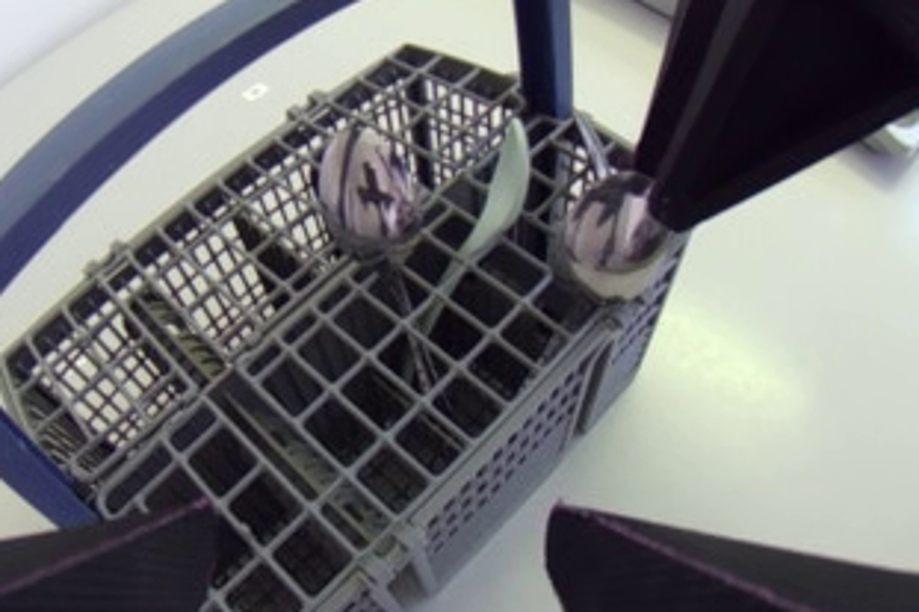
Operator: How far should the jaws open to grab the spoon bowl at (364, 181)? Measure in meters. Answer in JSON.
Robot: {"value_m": 0.030}
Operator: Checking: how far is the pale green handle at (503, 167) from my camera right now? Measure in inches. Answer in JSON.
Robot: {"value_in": 7.3}
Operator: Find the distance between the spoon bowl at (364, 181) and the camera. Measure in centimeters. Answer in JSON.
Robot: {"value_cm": 19.1}
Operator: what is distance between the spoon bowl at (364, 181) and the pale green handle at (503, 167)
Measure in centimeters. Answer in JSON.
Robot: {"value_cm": 4.0}
